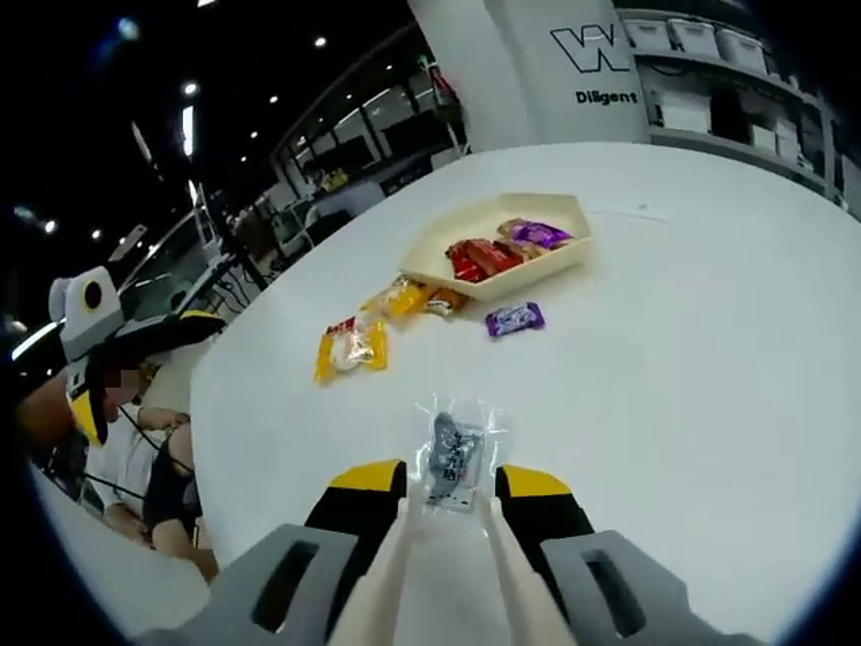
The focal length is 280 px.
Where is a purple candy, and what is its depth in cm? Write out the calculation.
Pixel: (503, 322)
Edges: (487, 324), (541, 313)
Span in the image = √((541 - 487)² + (324 - 313)²) = 55 px
True span ≈ 4.3 cm
Distance from the camera = focal length × true span / span in the image = 280 × 4.3 / 55 = 21.9 cm
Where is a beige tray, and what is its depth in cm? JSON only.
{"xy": [425, 263], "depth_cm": 32.5}
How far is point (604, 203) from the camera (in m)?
0.324
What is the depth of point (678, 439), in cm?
11.0
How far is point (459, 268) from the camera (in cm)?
27.3
